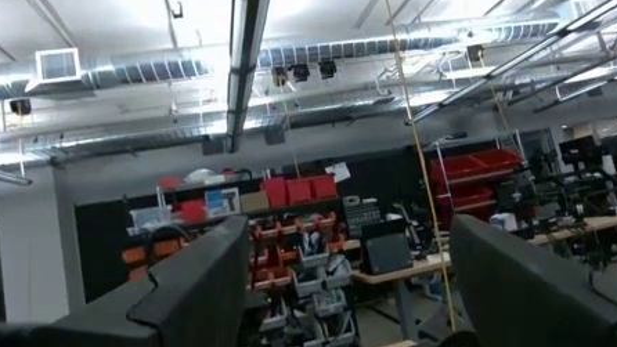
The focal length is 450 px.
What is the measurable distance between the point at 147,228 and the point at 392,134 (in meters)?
3.05

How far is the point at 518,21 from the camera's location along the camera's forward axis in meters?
4.39

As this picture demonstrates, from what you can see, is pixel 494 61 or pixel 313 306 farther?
pixel 494 61

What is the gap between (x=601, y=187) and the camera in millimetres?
3414

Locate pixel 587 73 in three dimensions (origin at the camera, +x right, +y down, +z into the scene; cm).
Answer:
(310.8, -111.2, 495.2)

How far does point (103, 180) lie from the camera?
15.810ft

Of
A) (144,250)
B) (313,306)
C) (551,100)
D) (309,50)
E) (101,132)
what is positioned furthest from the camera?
(551,100)

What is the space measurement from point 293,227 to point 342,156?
2.59 m

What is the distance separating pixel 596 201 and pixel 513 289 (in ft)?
12.53

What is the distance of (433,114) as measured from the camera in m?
5.05

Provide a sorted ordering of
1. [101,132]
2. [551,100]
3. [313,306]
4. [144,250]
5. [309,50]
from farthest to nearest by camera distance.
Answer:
1. [551,100]
2. [101,132]
3. [309,50]
4. [144,250]
5. [313,306]

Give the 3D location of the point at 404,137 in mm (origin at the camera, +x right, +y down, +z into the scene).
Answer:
(1075, -405, 5024)

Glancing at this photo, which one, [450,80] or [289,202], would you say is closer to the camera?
[289,202]

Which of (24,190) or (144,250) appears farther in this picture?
(24,190)

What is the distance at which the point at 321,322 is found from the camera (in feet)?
7.77

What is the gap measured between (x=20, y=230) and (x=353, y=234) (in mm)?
3966

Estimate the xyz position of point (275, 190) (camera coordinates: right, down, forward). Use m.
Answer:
(-0.179, 0.090, 2.482)

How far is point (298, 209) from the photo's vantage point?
2.47m

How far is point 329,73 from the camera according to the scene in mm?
4657

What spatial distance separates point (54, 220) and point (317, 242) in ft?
12.01

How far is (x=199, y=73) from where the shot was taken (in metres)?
4.01

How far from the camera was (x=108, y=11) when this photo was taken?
341.9cm

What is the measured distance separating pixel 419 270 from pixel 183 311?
242.2 centimetres
